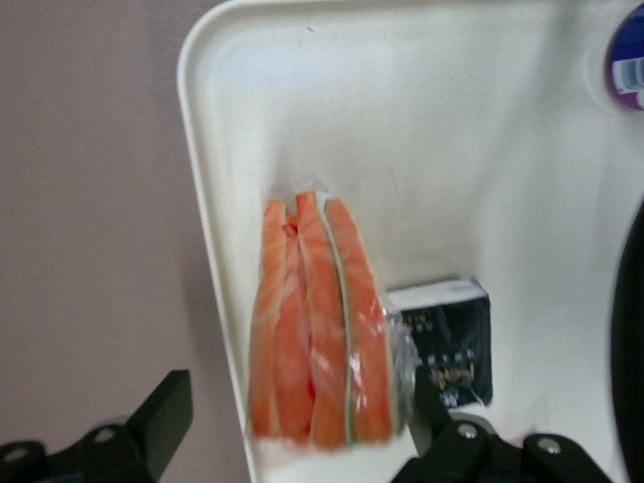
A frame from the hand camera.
Question: How far away from the viewer does the surface at (68, 119) sit (centimetres)?
Answer: about 17.8 centimeters

Question: Let me know the depth of the surface at (515, 160). [centimetres]
Answer: about 19.5 centimeters

Question: Please tell me the depth of the sandwich at (320, 322) as seen from the camera. [centimetres]
Answer: about 13.4 centimeters

Question: Can you estimate how far the sandwich at (320, 322) is from the surface at (515, 160) (centimetres)?
Answer: about 13.5 centimeters

Question: Let me know the depth of the surface at (471, 29). [centimetres]
Answer: about 17.4 centimeters

Question: How far would I have to move to get from the surface at (432, 156) to the brown bench at (91, 253) in a straight line (centimetres)?
Answer: about 18.1 centimeters

Question: Calculate the distance from the surface at (71, 153) to the surface at (316, 29). [centimetres]
Answer: about 12.8 centimeters

